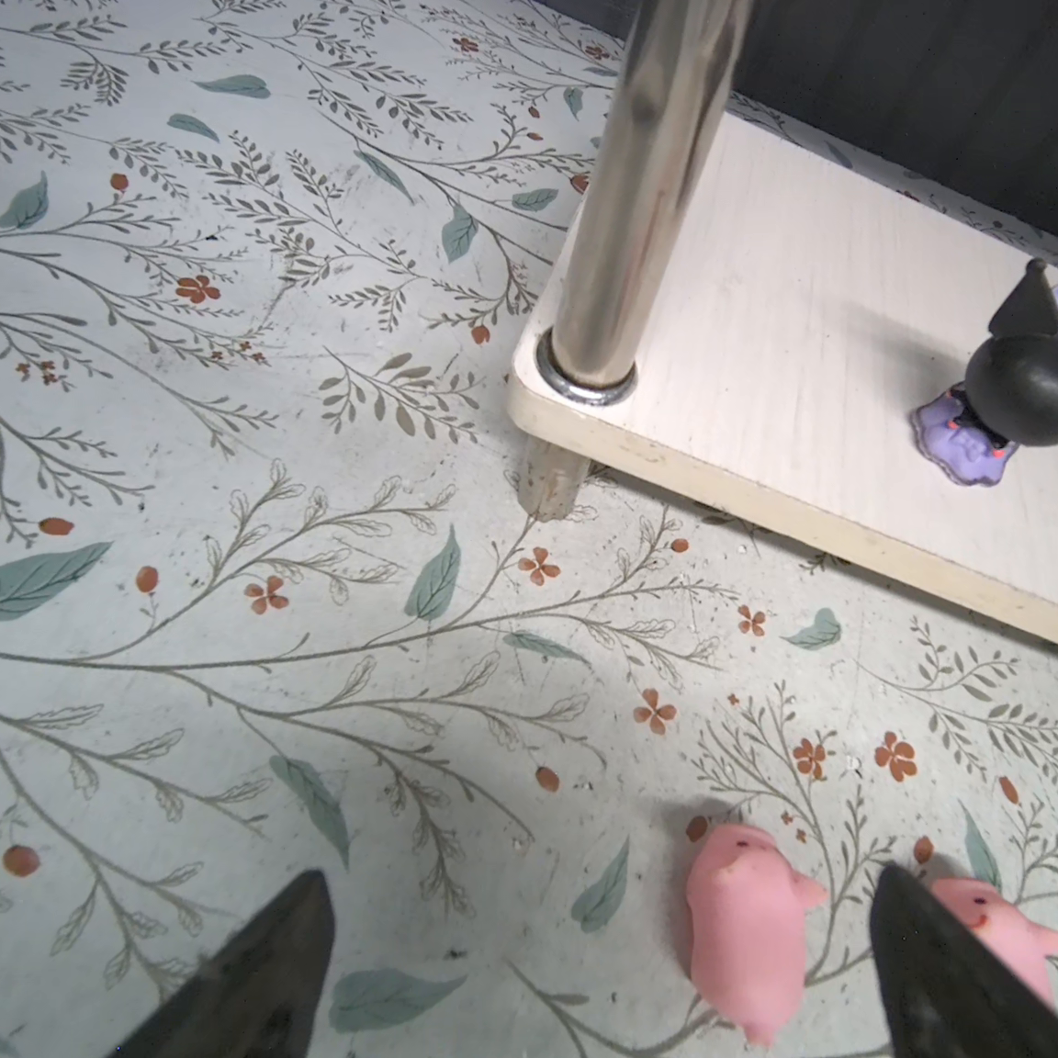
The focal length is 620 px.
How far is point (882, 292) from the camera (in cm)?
24.7
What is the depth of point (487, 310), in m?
0.275
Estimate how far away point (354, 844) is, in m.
0.168
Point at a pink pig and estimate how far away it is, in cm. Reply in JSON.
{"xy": [749, 897], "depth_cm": 16.4}
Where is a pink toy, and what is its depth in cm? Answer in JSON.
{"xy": [1018, 939], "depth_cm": 17.8}
